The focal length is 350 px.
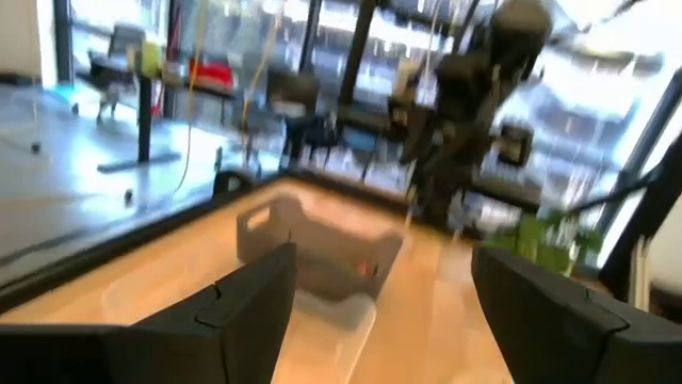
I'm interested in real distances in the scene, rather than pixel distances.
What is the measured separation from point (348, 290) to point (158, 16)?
4170 mm

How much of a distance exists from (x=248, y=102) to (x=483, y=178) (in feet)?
4.997

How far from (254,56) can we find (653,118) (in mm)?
3776

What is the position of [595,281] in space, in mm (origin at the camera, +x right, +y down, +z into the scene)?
(514, 175, 699)

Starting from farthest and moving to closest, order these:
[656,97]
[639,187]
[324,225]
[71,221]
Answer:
[656,97] → [71,221] → [639,187] → [324,225]

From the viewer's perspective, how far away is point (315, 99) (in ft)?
7.889

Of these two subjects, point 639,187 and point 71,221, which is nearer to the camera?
point 639,187

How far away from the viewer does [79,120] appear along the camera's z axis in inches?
135.95

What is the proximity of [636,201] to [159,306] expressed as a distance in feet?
2.698

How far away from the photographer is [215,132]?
363.4cm

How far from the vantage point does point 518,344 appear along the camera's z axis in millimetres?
80

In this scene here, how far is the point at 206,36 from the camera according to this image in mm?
3481

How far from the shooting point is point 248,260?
1.364 ft

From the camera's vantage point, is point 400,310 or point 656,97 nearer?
point 400,310

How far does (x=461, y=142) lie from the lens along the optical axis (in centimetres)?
37.7

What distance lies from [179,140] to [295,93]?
1.808 m

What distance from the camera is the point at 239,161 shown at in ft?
11.129

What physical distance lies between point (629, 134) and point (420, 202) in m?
3.408

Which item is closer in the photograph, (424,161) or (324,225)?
(424,161)

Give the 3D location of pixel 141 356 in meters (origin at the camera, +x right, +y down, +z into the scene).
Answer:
(-0.025, 0.020, 0.042)

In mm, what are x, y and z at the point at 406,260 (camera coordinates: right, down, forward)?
(107, 112, 595)

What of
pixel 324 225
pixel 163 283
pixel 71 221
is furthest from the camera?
pixel 71 221

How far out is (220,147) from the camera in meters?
3.550
